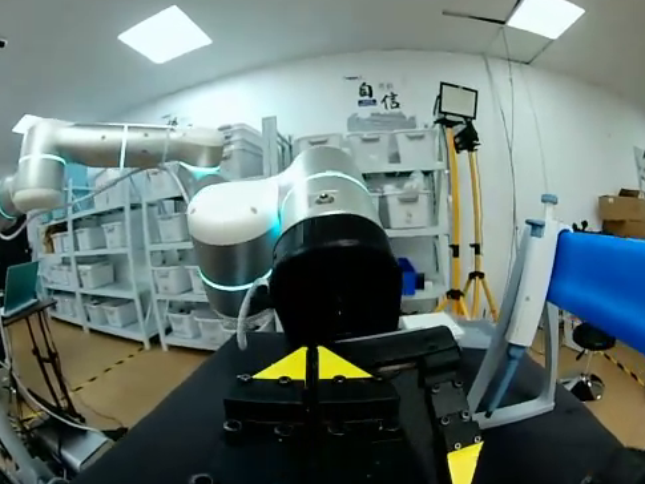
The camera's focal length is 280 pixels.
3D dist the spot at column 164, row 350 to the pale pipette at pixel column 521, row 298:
266.1 cm
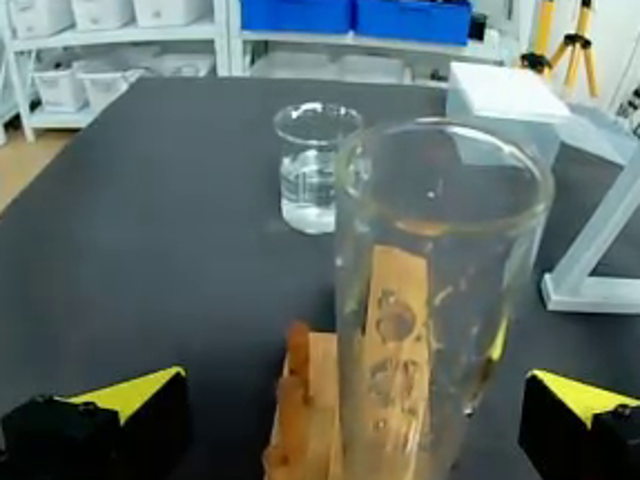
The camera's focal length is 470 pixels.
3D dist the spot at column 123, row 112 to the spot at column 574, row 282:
53.1 cm
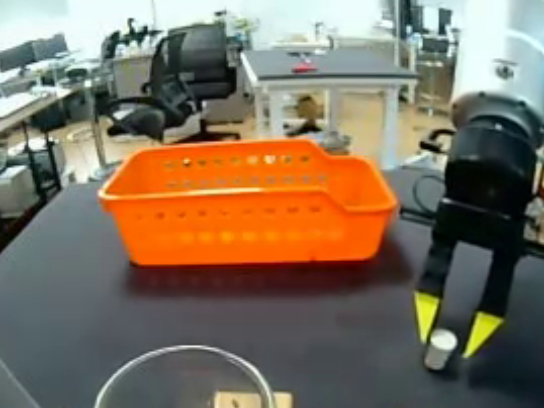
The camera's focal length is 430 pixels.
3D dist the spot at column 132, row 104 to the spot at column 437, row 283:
224.0 cm
